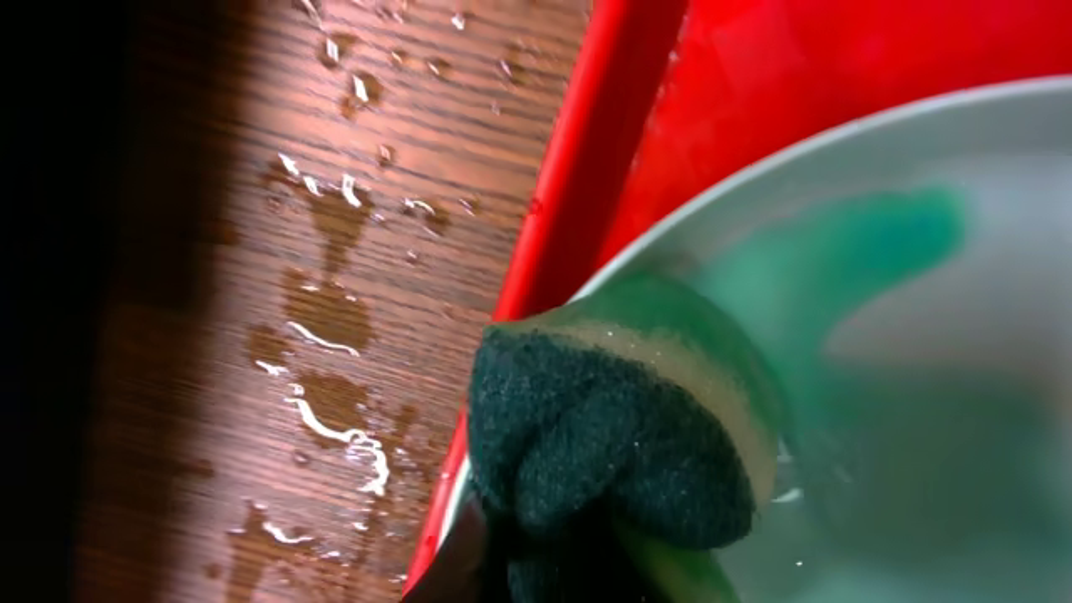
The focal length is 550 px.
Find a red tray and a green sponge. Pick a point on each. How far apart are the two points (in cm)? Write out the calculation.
Red tray: at (712, 81), depth ≈ 9.6 cm
Green sponge: at (627, 402), depth ≈ 7.7 cm
Offset in the image plane ≈ 5.6 cm
Depth offset = 9.6 - 7.7 = 1.9 cm
Straight-line distance = sqrt(offset in the image plane^2 + depth offset^2) = sqrt(5.6^2 + 1.9^2) = 5.9 cm
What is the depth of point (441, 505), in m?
0.117
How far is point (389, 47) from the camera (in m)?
0.100
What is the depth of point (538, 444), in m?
0.077
